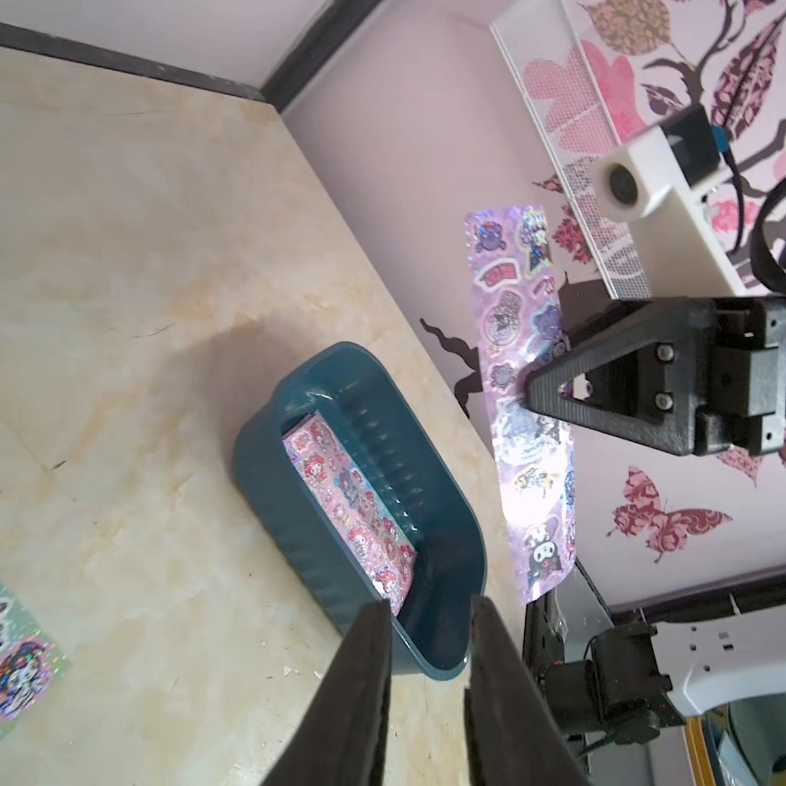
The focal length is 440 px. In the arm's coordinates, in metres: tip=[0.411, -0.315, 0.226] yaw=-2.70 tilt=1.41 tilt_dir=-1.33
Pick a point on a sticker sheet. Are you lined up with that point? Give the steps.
Sticker sheet: pixel (523, 336)
Going straight down, the gripper lands at: (37, 760)
Error right in the image ≈ 0.045 m
Error up in the image ≈ 0.123 m
Image right, in the arm's axes = (cos(yaw), sin(yaw)) = (cos(-2.70), sin(-2.70)) = (-0.904, -0.427)
Image up, in the arm's axes = (-sin(yaw), cos(yaw)) = (0.427, -0.904)
Move = error right * image right + error up * image up = 0.045 * (-0.904, -0.427) + 0.123 * (0.427, -0.904) = (0.012, -0.130) m
Goal = tip + move = (0.411, -0.315) + (0.012, -0.130) = (0.423, -0.445) m
Length of the move = sqrt(0.012^2 + (-0.130)^2) = 0.131 m
Lined up (within 0.02 m)? 0.131 >= 0.02, so no
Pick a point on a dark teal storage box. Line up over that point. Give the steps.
Dark teal storage box: pixel (340, 386)
Going straight down, the gripper lands at: (37, 760)
Error right in the image ≈ 0.091 m
Error up in the image ≈ 0.268 m
Image right, in the arm's axes = (cos(yaw), sin(yaw)) = (cos(-2.70), sin(-2.70)) = (-0.904, -0.427)
Image up, in the arm's axes = (-sin(yaw), cos(yaw)) = (0.427, -0.904)
Move = error right * image right + error up * image up = 0.091 * (-0.904, -0.427) + 0.268 * (0.427, -0.904) = (0.032, -0.281) m
Goal = tip + move = (0.411, -0.315) + (0.032, -0.281) = (0.443, -0.596) m
Length of the move = sqrt(0.032^2 + (-0.281)^2) = 0.283 m
Lined up to begin with (within 0.02 m)? 0.283 >= 0.02, so no
